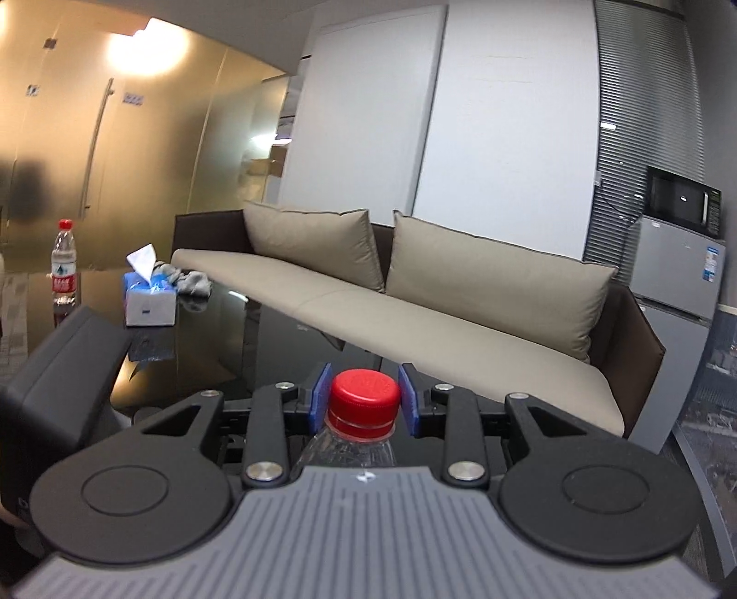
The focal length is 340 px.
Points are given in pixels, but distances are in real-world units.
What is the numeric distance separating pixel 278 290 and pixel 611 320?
4.252ft

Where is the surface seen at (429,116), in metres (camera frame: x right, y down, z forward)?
(0.351, -0.946, 1.670)

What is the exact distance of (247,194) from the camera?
3.580m

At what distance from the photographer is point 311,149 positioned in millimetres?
2069

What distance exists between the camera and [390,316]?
1.119 metres

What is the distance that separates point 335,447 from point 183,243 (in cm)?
181.7

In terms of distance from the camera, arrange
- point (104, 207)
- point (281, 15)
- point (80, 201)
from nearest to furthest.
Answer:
point (80, 201), point (104, 207), point (281, 15)

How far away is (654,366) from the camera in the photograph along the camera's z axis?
54.2 centimetres

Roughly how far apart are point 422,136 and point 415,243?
68.8 centimetres

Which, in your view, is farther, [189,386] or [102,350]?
[189,386]

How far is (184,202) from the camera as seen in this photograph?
2.948 m

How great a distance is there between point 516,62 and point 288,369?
1.804 meters

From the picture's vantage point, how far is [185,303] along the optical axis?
73.4cm

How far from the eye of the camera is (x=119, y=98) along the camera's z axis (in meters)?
2.014

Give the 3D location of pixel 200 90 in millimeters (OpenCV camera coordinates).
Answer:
(-1619, -1979, 2665)

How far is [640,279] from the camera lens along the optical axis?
3.539ft

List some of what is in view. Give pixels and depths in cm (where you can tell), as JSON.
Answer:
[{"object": "sofa", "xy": [414, 304]}, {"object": "grey cloth", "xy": [191, 281], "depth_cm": 80.4}, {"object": "red cap", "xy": [364, 396], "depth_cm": 12.0}, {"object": "fridge", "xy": [672, 281]}, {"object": "tissue box", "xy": [149, 307], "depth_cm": 54.4}]

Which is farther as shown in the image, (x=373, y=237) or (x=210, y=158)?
(x=210, y=158)
